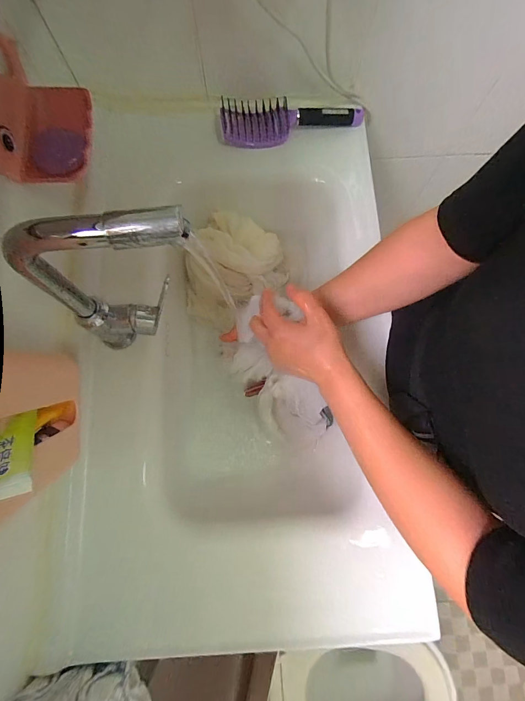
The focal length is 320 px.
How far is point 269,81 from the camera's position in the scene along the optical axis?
520 millimetres

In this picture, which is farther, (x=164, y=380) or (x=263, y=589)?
(x=164, y=380)

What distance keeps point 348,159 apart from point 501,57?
0.971ft

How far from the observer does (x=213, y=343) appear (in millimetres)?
588

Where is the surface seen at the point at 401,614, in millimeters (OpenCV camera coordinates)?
(176, 333, 406)

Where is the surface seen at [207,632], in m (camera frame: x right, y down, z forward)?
(-0.067, 0.342, 0.389)

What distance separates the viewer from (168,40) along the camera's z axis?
47.1 cm

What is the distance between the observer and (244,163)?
1.762 ft

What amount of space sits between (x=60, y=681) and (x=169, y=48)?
837mm

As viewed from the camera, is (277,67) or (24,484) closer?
(24,484)

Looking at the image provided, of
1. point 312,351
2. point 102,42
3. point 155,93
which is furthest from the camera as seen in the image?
point 155,93

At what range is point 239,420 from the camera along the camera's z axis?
1.881ft

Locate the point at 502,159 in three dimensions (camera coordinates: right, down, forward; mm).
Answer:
(210, -167, 280)

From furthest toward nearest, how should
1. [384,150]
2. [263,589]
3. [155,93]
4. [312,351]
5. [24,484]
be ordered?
[384,150]
[155,93]
[263,589]
[312,351]
[24,484]

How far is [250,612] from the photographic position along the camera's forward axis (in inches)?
15.85

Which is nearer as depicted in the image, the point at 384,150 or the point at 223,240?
the point at 223,240

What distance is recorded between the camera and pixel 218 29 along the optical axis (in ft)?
1.49

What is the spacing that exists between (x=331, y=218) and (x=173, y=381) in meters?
0.41

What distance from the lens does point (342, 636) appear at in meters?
0.40

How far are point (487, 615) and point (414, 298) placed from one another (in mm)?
302

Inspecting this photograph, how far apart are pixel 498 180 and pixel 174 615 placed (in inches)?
23.20

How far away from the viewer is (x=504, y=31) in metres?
0.50

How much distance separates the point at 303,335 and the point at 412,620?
1.262ft
